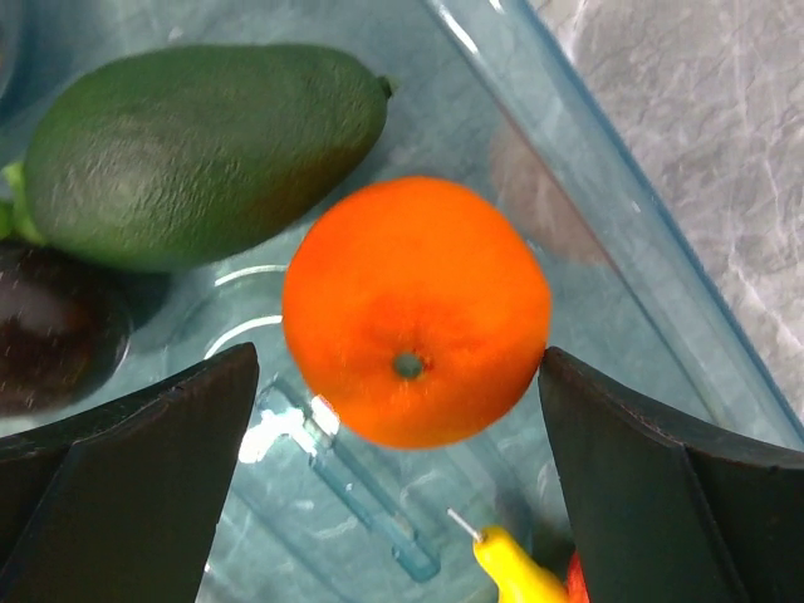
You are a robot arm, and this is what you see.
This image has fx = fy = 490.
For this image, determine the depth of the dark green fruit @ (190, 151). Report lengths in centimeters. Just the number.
12.0
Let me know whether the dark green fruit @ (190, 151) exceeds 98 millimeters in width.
no
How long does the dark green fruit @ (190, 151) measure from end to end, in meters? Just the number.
0.090
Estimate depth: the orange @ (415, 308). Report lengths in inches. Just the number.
4.6
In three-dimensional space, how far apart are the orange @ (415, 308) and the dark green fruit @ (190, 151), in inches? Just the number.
2.7
